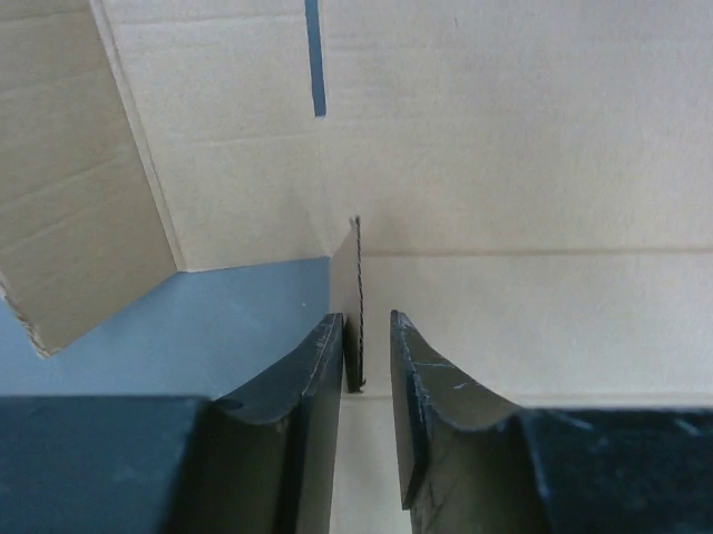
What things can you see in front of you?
I can see a piece of brown cardboard with folds and flaps, a blue-grey surface and my two dark gripper fingers.
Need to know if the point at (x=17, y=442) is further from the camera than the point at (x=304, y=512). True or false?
False.
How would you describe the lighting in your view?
The lighting is fairly soft and even, with only faint shadows.
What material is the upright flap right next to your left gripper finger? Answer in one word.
Cardboard
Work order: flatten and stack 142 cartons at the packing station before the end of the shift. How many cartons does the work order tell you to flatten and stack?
The work order says to flatten and stack 142 cartons.
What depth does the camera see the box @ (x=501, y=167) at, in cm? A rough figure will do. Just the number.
17
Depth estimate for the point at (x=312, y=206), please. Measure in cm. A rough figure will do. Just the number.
17
